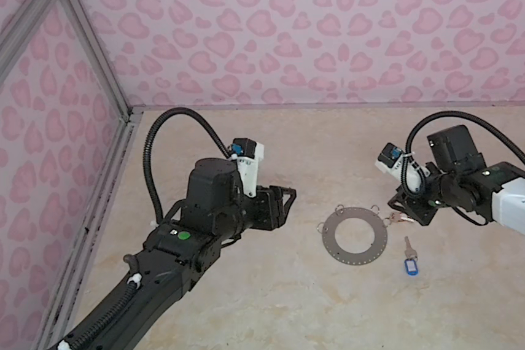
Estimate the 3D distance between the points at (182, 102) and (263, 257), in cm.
52.1
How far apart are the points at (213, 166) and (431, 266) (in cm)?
52.7
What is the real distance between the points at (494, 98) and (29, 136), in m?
1.104
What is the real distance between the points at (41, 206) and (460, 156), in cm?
82.2
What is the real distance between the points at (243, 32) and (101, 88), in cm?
40.2
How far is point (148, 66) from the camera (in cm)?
115.8
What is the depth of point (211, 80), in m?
1.196
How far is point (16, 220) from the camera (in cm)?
85.4
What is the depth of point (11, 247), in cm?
84.1
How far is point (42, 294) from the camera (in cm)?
92.5
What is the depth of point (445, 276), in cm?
93.0
